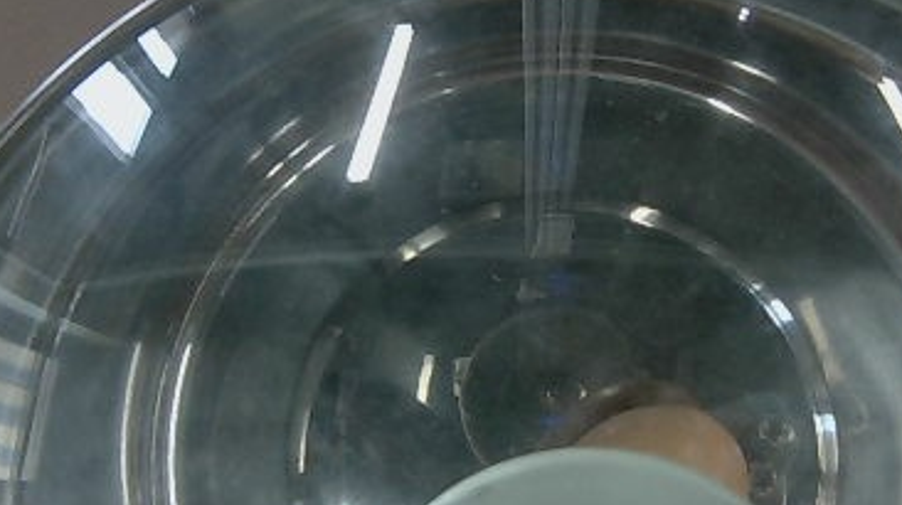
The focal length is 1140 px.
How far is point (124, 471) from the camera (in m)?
0.241
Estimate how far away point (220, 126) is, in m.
0.218
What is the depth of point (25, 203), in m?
0.194
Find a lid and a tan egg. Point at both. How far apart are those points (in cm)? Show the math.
Lid: at (481, 161), depth: about 26.2 cm
Tan egg: at (678, 432), depth: about 28.3 cm
Gap across the image: about 8.2 cm
Depth gap = 28.3 - 26.2 = 2.1 cm
Distance = sqrt(gap across the image^2 + depth gap^2) = sqrt(8.2^2 + 2.1^2) = 8.5 cm
